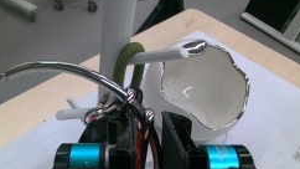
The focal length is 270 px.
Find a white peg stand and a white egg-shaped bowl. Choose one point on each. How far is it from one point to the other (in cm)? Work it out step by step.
White peg stand: at (119, 15), depth ≈ 16.1 cm
White egg-shaped bowl: at (203, 90), depth ≈ 38.4 cm
Offset in the image plane ≈ 12.0 cm
Depth offset = 38.4 - 16.1 = 22.3 cm
Distance = sqrt(offset in the image plane^2 + depth offset^2) = sqrt(12.0^2 + 22.3^2) = 25.3 cm
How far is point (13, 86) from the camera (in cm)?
126.0
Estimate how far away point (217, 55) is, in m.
0.36
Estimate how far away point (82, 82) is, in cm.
45.7
